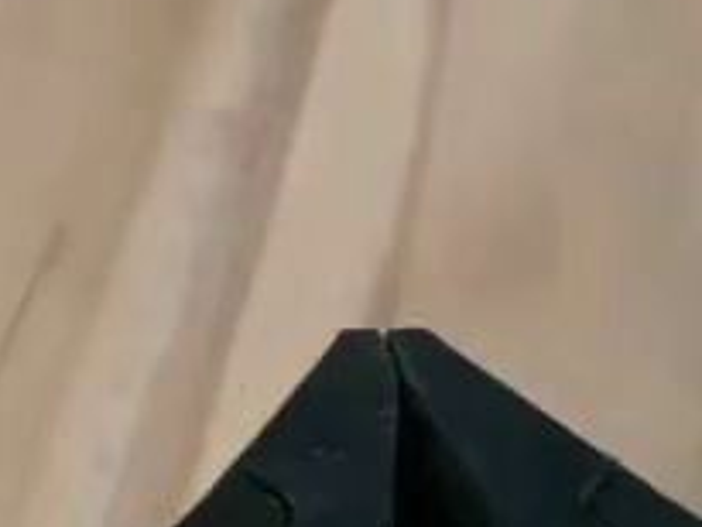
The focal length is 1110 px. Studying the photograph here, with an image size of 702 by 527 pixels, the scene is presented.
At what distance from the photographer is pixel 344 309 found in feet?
1.16

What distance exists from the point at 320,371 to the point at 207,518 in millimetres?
30

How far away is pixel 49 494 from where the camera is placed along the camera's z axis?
0.32 m

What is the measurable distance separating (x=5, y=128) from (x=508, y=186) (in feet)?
0.60

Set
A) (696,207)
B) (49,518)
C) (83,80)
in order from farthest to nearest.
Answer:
(83,80) → (696,207) → (49,518)

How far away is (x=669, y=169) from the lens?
1.261 feet

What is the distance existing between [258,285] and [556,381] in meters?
0.10

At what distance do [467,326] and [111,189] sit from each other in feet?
0.44

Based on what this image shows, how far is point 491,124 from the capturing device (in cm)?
39.8

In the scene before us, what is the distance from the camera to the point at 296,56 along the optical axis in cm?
42.1

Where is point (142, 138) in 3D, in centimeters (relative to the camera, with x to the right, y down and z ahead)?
(-7.6, -4.6, 39.9)

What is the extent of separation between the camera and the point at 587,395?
333 millimetres

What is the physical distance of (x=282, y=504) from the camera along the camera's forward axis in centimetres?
7.0

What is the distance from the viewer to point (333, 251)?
1.201 ft

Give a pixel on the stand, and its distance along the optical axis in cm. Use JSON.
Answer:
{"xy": [392, 415], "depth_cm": 8.6}

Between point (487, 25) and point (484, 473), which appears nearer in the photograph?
point (484, 473)

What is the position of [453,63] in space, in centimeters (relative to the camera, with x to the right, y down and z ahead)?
(3.8, -7.6, 41.8)

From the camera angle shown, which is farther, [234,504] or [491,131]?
[491,131]
